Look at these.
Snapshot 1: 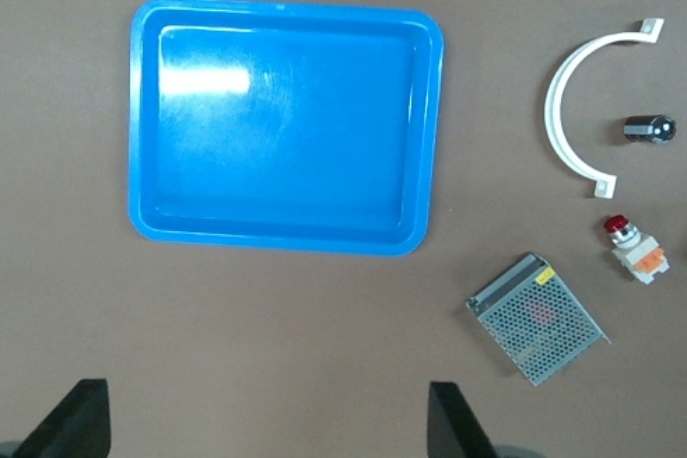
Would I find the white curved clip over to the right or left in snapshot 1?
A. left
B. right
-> B
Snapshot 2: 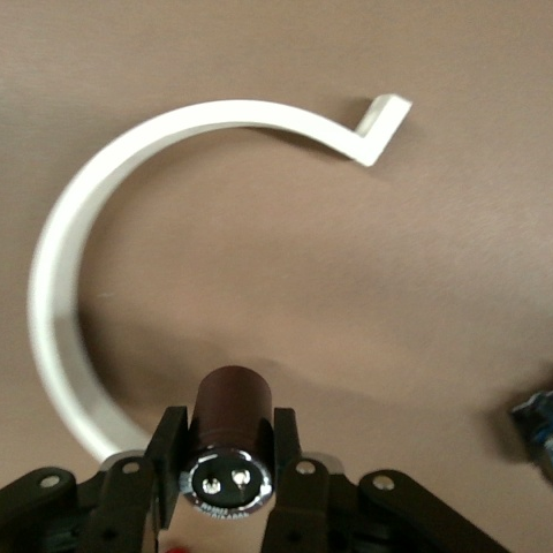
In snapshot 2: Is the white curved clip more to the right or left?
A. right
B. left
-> B
